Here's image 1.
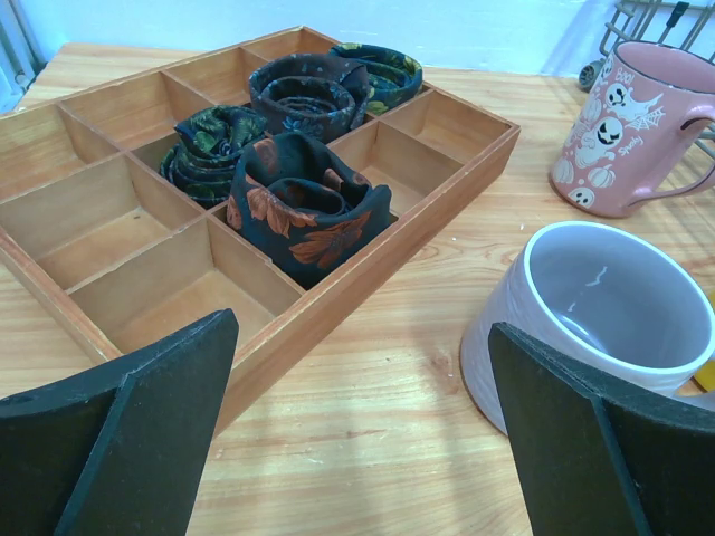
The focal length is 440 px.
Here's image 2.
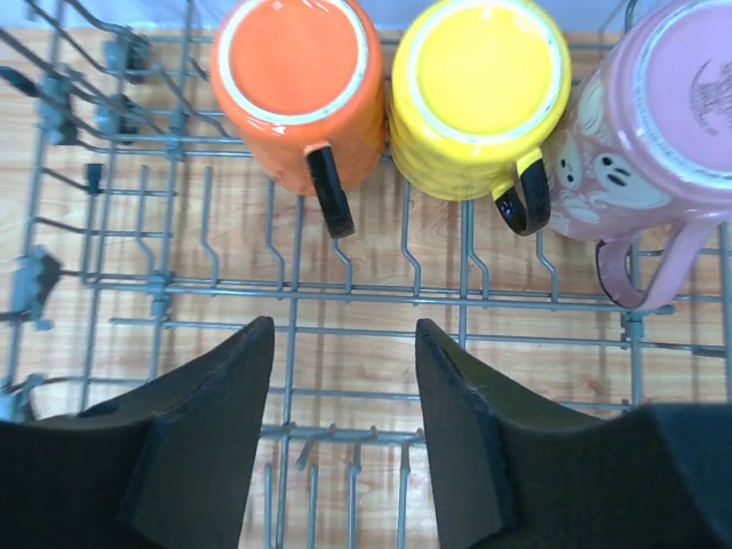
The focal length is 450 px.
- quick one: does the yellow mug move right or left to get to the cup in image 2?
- Right.
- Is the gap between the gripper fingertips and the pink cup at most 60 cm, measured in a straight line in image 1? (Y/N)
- Y.
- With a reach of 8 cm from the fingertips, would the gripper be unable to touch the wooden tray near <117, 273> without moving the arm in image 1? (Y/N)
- Y.
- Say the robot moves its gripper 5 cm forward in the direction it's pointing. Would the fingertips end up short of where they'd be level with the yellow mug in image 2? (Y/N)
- Y.
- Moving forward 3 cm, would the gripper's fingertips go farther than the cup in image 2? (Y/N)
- N.
